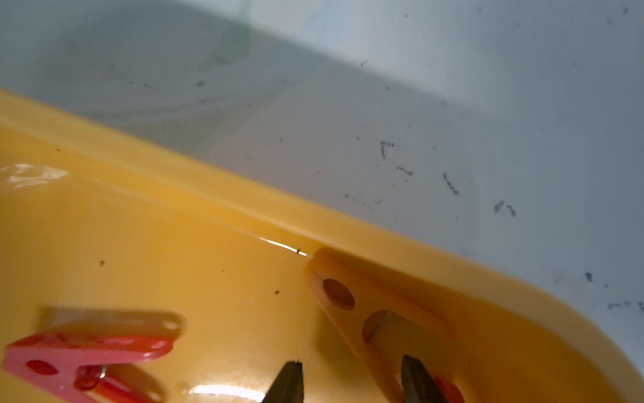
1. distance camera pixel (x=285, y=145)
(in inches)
approx. 4.8 inches
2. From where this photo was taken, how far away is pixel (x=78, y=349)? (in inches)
approx. 4.4 inches
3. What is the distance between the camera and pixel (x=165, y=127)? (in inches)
approx. 5.0 inches
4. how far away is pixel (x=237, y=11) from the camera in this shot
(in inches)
approx. 5.0 inches
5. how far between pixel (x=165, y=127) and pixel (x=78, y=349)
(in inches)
approx. 3.5 inches
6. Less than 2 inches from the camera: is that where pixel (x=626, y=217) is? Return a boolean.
false
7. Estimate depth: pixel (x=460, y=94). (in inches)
approx. 4.7 inches
